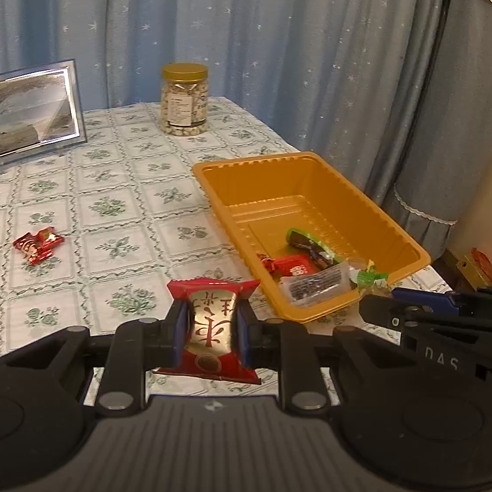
<question>Would the jar need a longer hook than the red snack packet seen at (210, 356) to pull it in to the camera?</question>
<answer>Yes</answer>
<question>When painting this scene from back to front, would the red snack packet seen at (210, 356) be painted after the jar?</question>
<answer>Yes</answer>
